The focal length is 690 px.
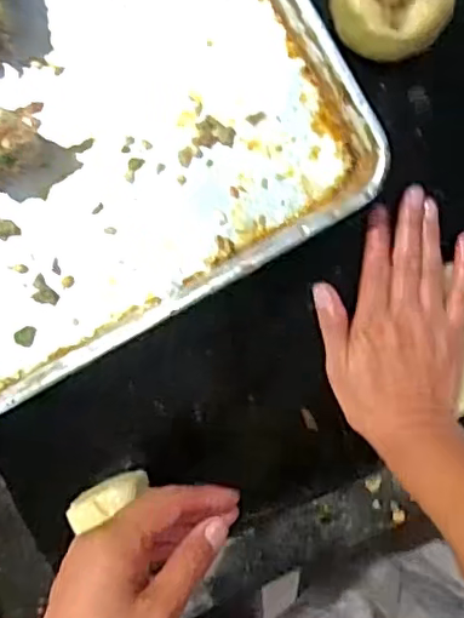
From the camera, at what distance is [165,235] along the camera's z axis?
1.655 ft

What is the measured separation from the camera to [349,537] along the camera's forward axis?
53.5cm

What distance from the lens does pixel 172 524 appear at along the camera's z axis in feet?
1.216

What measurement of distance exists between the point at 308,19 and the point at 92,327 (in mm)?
260

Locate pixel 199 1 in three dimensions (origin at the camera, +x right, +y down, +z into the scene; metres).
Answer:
(-0.023, -0.220, 0.499)

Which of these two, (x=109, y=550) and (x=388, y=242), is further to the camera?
(x=388, y=242)

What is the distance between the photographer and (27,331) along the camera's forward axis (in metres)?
0.510

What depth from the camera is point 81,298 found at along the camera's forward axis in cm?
51.1

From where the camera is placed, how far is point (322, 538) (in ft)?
1.755

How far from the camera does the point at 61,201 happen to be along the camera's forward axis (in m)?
0.509

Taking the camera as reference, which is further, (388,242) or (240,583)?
(240,583)

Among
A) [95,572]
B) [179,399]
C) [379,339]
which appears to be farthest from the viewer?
[179,399]

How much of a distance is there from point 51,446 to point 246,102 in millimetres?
296

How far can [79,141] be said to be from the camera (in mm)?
503

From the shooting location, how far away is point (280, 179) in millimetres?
500

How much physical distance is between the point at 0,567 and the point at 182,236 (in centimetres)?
29.2

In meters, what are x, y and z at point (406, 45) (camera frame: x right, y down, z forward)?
(0.117, -0.176, 0.460)

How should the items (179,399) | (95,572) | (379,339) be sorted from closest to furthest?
(95,572), (379,339), (179,399)

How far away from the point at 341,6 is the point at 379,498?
359mm

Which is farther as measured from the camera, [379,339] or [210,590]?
[210,590]

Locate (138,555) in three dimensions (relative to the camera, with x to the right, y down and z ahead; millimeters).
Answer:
(-46, 122, 345)

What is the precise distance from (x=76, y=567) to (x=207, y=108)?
0.316 m

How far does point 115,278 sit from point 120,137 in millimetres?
101
